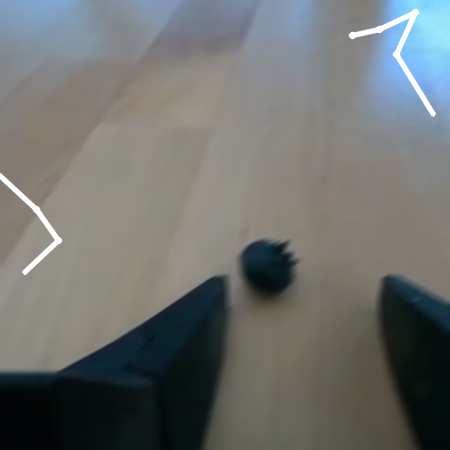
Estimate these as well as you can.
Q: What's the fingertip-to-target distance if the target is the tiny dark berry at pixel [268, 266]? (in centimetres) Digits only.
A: 1.4
